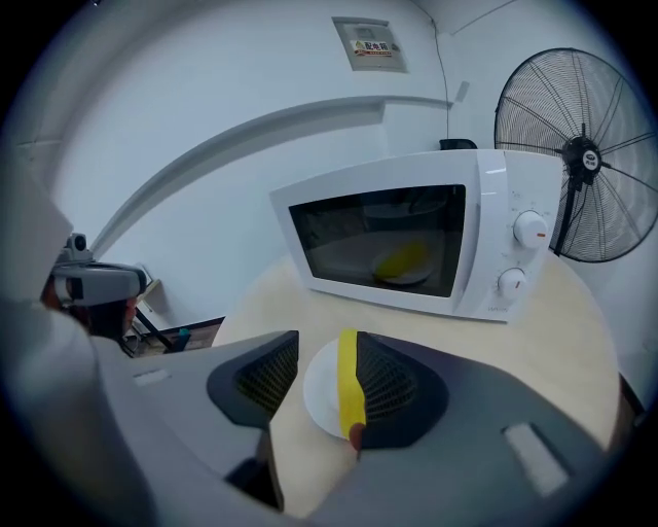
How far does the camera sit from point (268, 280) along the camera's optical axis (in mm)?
499

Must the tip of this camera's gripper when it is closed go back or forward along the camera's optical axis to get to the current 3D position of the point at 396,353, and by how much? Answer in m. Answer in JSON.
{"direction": "back", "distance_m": 0.045}

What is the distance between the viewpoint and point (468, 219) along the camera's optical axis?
13.8 centimetres

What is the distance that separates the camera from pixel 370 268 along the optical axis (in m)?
0.257

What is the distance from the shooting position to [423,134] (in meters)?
0.880

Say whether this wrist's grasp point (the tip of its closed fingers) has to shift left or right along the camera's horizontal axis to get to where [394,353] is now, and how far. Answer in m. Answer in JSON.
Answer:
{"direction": "right", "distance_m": 0.037}

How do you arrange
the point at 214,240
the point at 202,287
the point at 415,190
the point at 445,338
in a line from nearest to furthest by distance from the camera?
the point at 415,190 < the point at 445,338 < the point at 214,240 < the point at 202,287

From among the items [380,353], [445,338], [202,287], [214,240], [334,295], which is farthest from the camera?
[202,287]

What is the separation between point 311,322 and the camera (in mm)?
305

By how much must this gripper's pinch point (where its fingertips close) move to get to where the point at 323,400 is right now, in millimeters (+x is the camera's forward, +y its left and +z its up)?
(55, 1, -138)

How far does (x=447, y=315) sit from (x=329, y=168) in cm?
109.6

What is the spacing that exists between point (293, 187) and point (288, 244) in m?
0.130

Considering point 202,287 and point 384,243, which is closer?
point 384,243

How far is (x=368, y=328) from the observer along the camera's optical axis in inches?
10.21

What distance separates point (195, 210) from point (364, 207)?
136.1 centimetres

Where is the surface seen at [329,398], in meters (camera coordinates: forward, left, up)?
(0.162, 0.000, -0.187)

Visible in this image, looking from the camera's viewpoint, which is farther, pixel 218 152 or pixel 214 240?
pixel 214 240

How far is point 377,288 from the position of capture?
0.268 metres

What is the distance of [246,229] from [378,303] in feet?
3.744

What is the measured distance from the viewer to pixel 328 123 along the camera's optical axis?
0.876m

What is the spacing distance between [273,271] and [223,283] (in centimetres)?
107.4

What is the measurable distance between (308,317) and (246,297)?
24.7 cm

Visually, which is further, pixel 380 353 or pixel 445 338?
pixel 445 338

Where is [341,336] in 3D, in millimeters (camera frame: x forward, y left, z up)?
(231, -19, -127)

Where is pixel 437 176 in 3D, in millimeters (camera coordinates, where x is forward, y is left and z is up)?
(136, -116, 86)

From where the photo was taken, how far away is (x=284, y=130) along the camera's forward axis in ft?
2.811

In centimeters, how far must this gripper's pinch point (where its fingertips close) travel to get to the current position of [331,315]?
21.5
